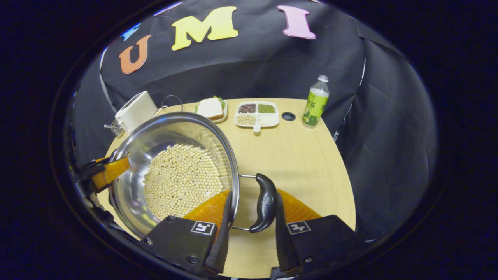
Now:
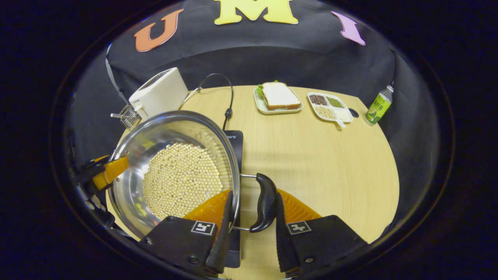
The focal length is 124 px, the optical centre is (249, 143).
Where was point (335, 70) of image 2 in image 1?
[284, 76]
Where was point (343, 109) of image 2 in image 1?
[273, 113]
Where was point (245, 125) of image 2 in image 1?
hidden
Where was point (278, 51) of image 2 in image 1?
[222, 68]
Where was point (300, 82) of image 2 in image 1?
[247, 93]
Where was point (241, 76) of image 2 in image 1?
[196, 93]
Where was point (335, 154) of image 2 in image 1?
[240, 156]
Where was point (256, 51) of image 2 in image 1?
[204, 71]
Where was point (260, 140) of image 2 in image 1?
hidden
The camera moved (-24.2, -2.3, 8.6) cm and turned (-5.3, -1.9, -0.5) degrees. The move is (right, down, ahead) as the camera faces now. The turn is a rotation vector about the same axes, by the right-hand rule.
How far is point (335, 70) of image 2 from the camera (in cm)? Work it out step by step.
Same point in image 1: (284, 76)
Lens distortion: too large to triangulate
Depth ≈ 42.2 cm
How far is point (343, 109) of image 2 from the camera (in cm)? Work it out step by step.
Same point in image 1: (273, 113)
Lens distortion: too large to triangulate
Depth ≈ 34.9 cm
